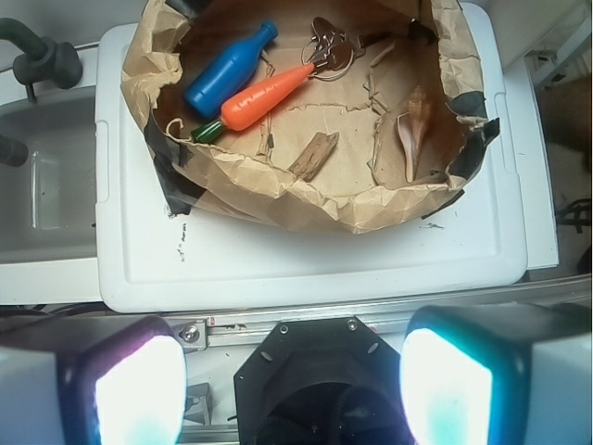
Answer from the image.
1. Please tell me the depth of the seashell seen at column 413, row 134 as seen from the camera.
approximately 285mm
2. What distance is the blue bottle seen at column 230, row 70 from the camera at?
approximately 273mm
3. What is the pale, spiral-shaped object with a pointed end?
It's a seashell.
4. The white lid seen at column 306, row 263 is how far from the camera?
approximately 296mm
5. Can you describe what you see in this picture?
I see a brown paper bag holding several small items, resting on a white plastic surface beside a sink, with my gripper at the bottom of the view.
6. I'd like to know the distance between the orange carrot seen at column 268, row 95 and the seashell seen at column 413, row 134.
approximately 141mm
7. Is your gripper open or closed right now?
It's open.
